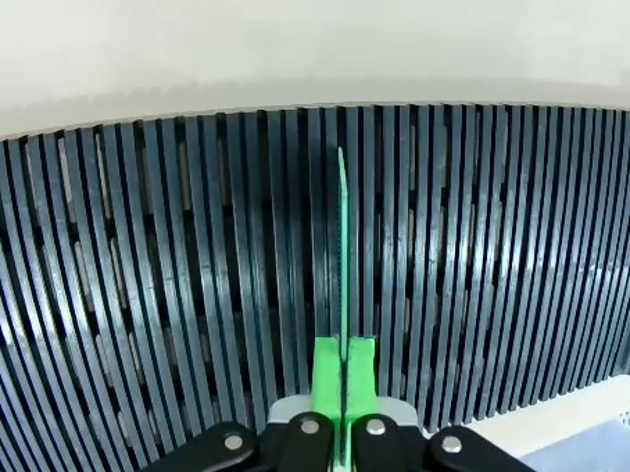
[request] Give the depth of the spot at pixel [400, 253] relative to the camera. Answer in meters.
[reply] 0.222 m or so.
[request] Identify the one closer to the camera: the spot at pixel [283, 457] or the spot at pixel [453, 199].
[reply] It looks like the spot at pixel [283, 457] is nearer.
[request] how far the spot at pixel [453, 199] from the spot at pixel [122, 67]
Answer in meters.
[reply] Looks like 0.156 m.
